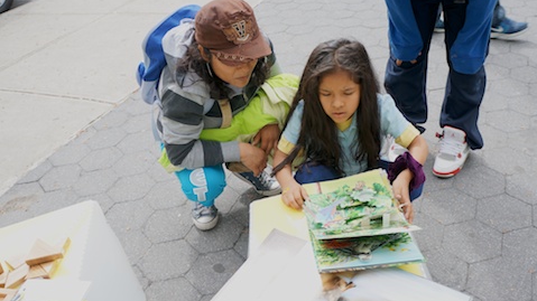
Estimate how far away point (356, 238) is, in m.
1.285
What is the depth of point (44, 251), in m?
1.427
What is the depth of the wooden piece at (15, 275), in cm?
136.6
